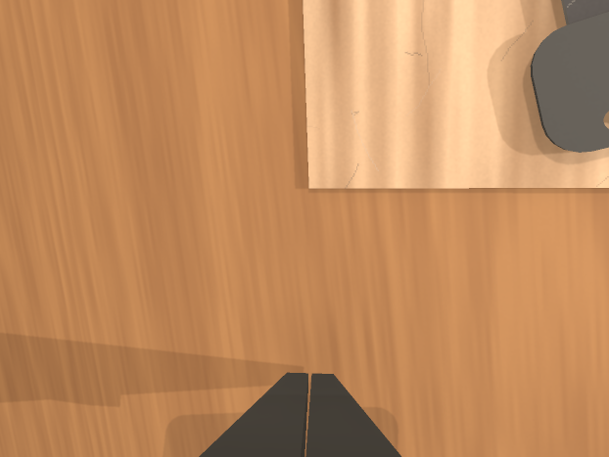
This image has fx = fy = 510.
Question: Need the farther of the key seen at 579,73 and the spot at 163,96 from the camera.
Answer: the spot at 163,96

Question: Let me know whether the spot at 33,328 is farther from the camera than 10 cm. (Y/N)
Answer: Y

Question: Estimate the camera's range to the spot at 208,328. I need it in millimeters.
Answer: The depth is 139 mm.

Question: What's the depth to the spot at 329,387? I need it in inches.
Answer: 4.5 in, roughly.

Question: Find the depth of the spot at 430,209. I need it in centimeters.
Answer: 11.5 cm.

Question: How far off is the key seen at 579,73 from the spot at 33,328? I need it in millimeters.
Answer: 160 mm or so.

